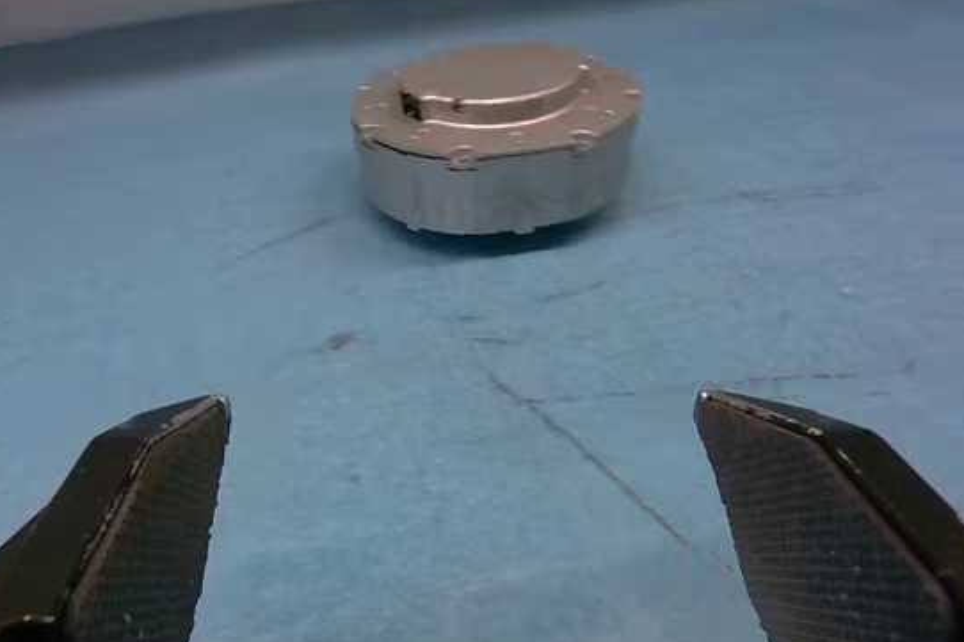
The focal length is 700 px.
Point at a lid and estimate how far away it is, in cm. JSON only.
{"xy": [497, 84], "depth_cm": 22.2}
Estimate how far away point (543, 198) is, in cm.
21.5
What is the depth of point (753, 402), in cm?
9.5
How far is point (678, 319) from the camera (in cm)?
18.3
